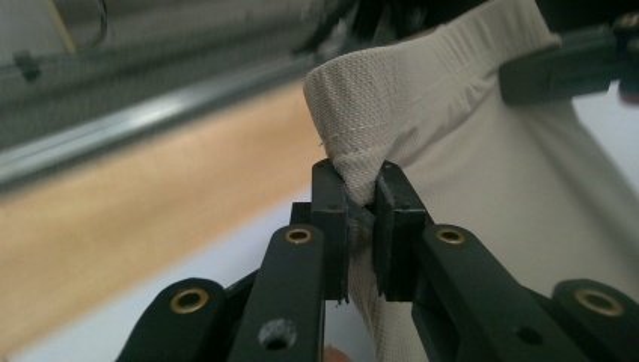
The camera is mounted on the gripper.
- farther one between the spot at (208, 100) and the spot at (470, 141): The spot at (208, 100)
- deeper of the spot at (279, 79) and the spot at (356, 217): The spot at (279, 79)
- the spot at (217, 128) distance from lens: 26.5 centimetres
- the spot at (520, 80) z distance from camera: 16.5 centimetres
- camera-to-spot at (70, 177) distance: 22.1 centimetres
